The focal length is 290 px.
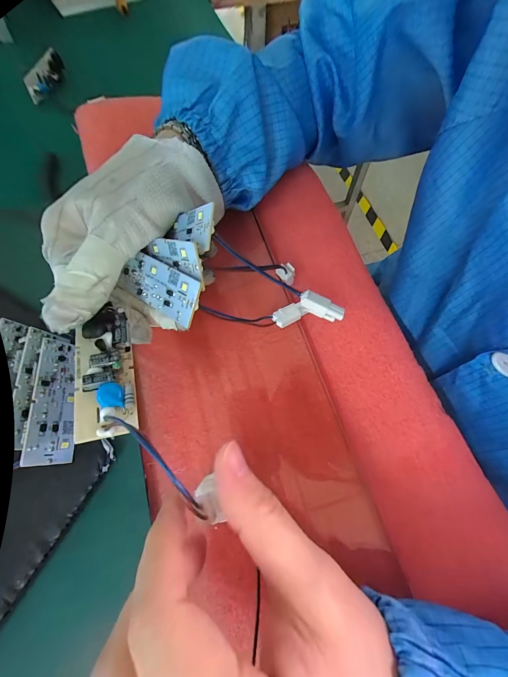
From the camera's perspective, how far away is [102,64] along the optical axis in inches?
19.61

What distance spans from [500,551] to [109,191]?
0.902ft

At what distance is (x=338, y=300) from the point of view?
0.683ft

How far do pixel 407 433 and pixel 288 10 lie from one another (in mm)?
804

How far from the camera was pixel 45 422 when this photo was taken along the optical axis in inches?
5.85

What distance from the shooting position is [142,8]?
1.417 feet

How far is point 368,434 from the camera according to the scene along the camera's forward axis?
174mm

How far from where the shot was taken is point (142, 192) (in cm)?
14.5

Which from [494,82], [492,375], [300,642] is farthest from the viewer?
[492,375]

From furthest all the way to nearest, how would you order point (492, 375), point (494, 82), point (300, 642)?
1. point (492, 375)
2. point (494, 82)
3. point (300, 642)

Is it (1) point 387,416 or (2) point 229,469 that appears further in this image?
(1) point 387,416

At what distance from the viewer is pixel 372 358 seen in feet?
0.64

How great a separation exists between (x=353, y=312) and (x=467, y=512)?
5.23 inches

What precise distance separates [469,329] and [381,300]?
7.1 centimetres

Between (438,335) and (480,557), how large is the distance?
15.4cm

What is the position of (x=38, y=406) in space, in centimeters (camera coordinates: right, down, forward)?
(-11.0, 3.5, 14.8)

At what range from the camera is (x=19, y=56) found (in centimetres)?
38.0

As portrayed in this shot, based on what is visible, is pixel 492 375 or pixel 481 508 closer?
pixel 481 508

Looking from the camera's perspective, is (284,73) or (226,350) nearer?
(226,350)

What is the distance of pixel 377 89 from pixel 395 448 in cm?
25.5

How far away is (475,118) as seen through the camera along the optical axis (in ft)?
0.57

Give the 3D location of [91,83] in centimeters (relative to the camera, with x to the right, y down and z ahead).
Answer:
(-29.5, -46.2, 52.3)

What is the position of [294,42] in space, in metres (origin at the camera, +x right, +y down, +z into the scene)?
(0.032, -0.230, 0.224)
